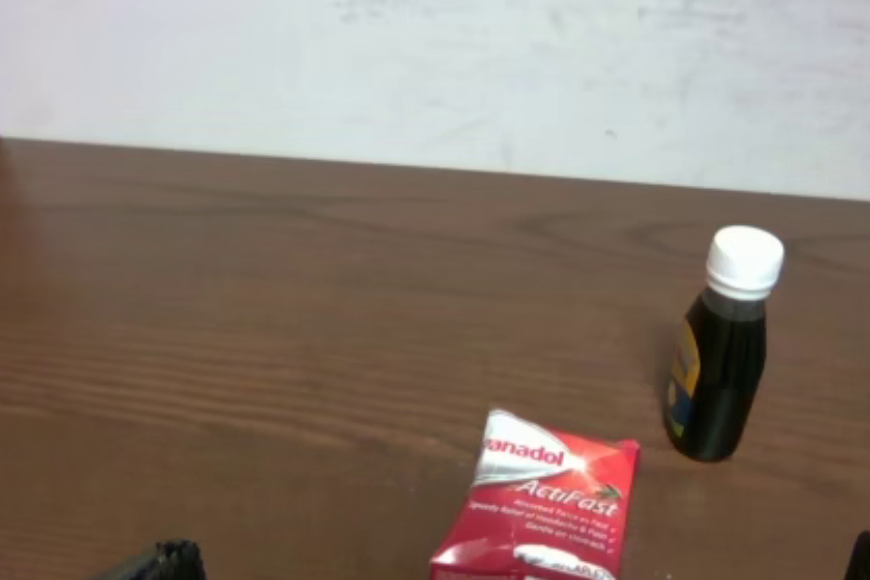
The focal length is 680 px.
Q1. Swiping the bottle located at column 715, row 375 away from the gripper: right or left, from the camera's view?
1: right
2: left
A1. 1

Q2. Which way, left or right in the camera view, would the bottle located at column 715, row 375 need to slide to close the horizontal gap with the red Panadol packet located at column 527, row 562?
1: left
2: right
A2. 1

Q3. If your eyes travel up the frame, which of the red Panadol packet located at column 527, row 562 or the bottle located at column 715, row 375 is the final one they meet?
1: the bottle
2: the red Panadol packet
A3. 1

